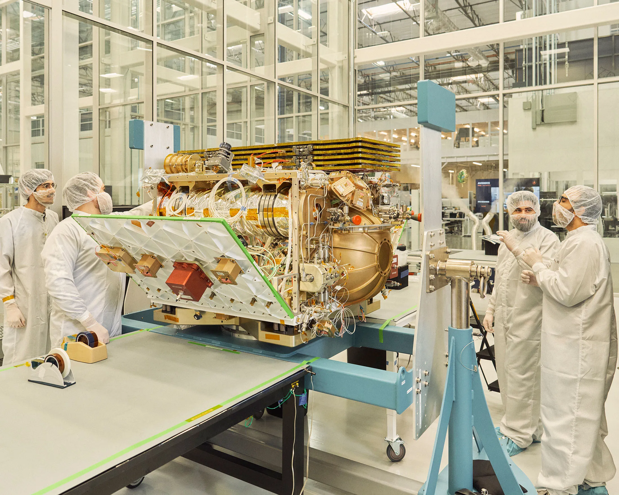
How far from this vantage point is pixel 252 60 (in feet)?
20.6

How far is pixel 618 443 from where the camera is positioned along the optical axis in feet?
9.90

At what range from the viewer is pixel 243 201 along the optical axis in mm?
2225

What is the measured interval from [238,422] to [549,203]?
638 cm

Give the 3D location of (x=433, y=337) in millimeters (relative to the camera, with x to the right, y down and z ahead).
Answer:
(479, 347, 1894)

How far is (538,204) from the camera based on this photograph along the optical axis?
2943mm

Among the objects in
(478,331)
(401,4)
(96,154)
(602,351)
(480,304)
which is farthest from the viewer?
(401,4)

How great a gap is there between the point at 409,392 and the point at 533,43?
677 centimetres

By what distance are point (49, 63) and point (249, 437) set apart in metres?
3.22

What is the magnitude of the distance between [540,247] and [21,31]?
400 cm

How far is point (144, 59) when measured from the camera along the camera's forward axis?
481 cm

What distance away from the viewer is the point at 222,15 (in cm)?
573

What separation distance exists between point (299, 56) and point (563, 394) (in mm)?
6040

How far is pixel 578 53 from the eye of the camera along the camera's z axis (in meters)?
6.64

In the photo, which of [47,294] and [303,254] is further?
[47,294]

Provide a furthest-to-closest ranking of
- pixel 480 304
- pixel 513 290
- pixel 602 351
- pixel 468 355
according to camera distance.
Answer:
pixel 480 304 → pixel 513 290 → pixel 602 351 → pixel 468 355

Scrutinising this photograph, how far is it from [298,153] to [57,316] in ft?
4.80

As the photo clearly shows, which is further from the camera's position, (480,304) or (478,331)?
(480,304)

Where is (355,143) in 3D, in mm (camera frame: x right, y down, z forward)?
(211, -475, 2244)

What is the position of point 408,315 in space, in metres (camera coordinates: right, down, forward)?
(0.59, 0.40, 2.91)

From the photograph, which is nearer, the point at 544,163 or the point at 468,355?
the point at 468,355

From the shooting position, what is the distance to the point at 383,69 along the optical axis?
814cm

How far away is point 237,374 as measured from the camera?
193 cm
